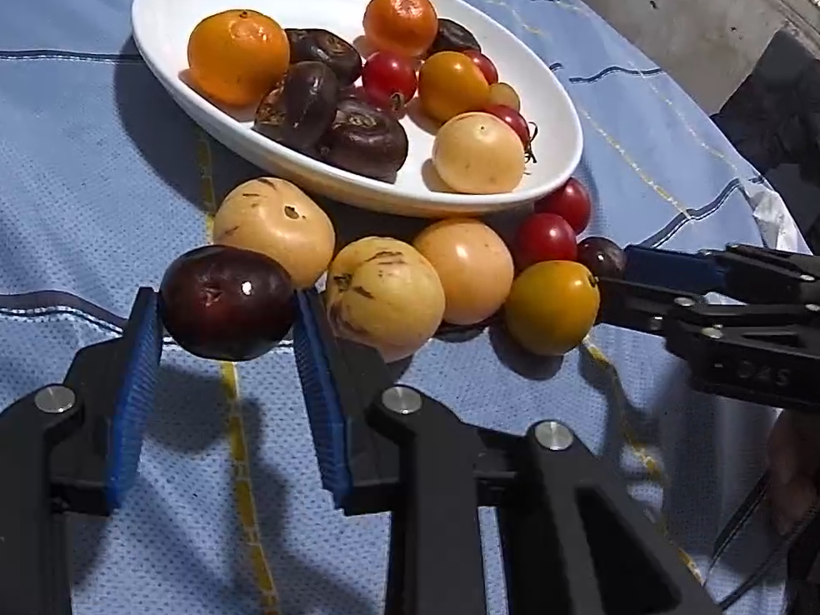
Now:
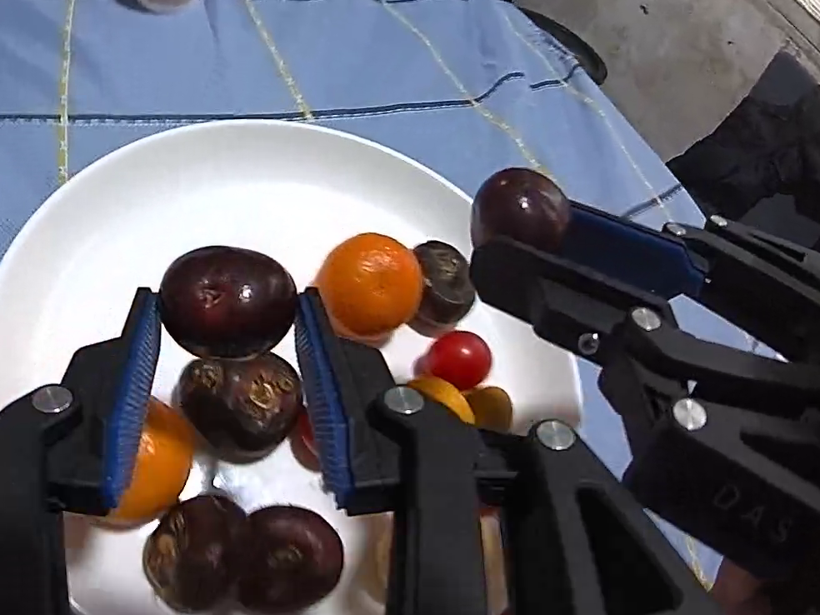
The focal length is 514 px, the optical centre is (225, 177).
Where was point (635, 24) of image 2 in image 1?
[646, 20]
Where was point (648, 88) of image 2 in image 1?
hidden
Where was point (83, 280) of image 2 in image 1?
[202, 6]
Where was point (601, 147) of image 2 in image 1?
[588, 35]
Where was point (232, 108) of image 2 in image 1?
out of view
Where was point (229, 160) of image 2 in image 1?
out of view
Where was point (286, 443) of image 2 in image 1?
[353, 102]
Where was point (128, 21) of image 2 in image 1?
out of view
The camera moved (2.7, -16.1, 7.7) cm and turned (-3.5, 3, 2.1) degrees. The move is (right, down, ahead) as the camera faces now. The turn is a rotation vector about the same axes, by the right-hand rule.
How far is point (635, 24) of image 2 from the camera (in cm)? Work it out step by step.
Match in image 1: (646, 20)
Lens distortion: too large to triangulate
Estimated depth ≈ 111.2 cm
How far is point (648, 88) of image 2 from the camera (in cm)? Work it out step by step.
Match in image 1: hidden, so can't triangulate
Estimated depth ≈ 111.3 cm
